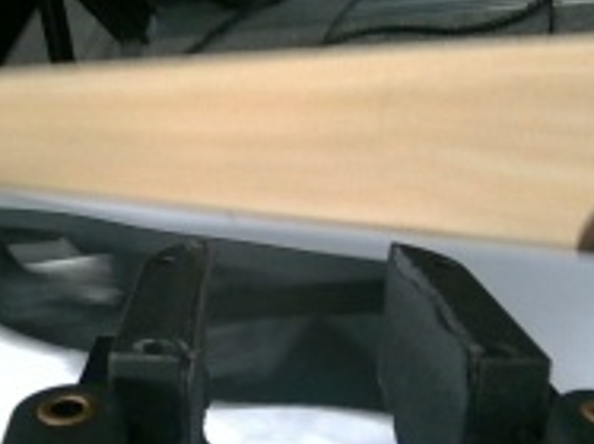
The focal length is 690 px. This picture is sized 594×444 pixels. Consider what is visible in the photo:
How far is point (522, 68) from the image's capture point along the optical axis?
28.9 centimetres

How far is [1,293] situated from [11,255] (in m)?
0.020

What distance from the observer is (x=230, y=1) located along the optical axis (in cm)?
143.7

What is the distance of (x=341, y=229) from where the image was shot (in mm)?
281

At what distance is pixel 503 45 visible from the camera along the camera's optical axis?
0.981ft

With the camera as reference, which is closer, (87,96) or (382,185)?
(382,185)

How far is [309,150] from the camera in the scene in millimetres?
318

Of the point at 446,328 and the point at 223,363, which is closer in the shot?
the point at 446,328

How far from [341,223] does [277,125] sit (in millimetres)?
74

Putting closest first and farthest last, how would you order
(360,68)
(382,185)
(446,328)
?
(446,328), (382,185), (360,68)

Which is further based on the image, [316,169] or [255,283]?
[316,169]

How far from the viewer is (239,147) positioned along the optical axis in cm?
34.1

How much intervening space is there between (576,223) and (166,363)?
207 millimetres

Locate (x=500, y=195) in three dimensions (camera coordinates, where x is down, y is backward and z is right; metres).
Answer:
(-0.010, -0.264, 0.074)

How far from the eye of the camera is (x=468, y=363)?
0.239 ft

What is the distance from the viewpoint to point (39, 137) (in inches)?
16.94

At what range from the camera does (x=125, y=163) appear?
14.88 inches

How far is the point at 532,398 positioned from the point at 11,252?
1.023 feet

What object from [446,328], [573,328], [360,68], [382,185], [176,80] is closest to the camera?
[446,328]

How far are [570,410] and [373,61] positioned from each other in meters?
0.274

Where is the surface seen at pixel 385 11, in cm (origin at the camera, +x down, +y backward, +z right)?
(-39.7, -133.5, 16.3)

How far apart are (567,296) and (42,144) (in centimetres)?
32.6

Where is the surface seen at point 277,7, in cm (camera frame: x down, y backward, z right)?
(-45.2, -147.8, -4.4)
